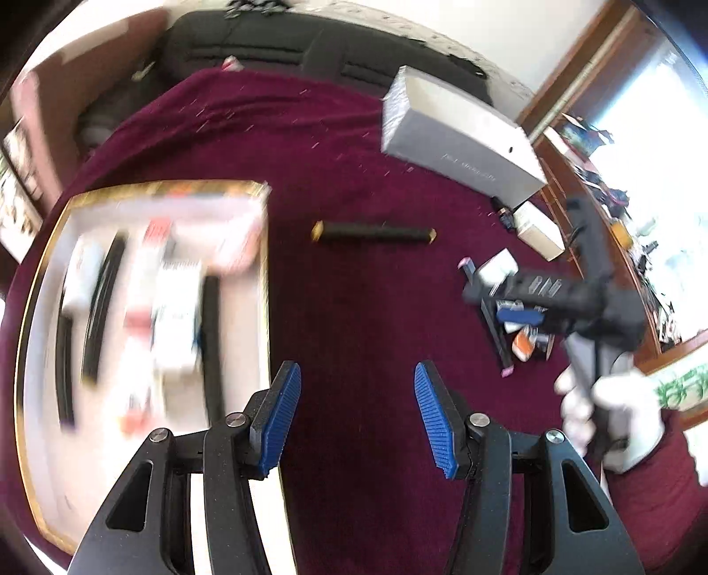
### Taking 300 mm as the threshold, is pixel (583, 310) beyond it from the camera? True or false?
False.

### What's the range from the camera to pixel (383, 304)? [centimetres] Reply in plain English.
Relative to the camera, pixel (383, 304) sits at a depth of 26.2 cm.

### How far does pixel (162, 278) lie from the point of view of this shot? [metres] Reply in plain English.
Relative to the camera, pixel (162, 278) sits at a depth of 0.165 m.

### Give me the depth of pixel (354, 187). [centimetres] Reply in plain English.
The camera sees pixel (354, 187) at a depth of 32.4 cm.

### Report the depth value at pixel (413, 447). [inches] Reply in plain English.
Seen from the camera, pixel (413, 447) lies at a depth of 8.1 in.

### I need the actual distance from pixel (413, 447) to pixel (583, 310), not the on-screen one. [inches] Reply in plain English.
Measured point to point, pixel (413, 447) and pixel (583, 310) are 6.9 in apart.

